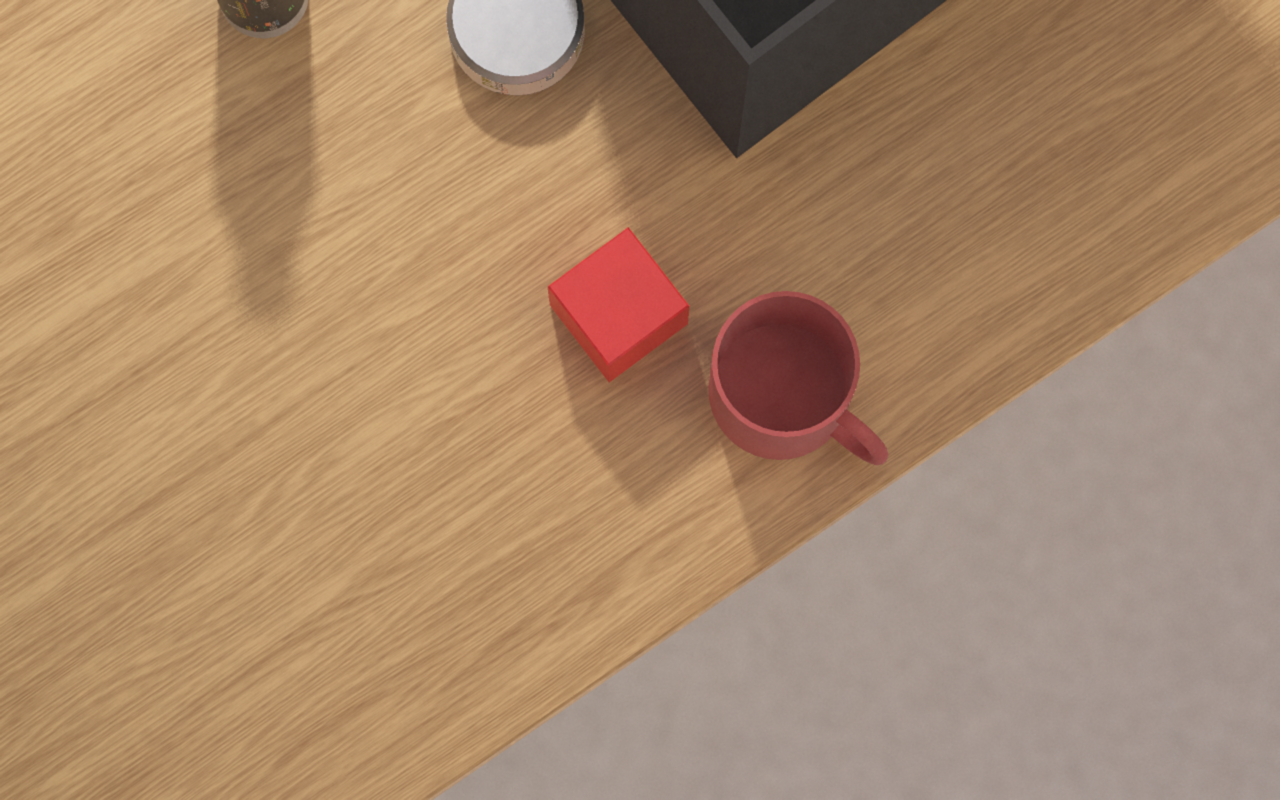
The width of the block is 0.2ft.
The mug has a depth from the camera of 6.5ft.
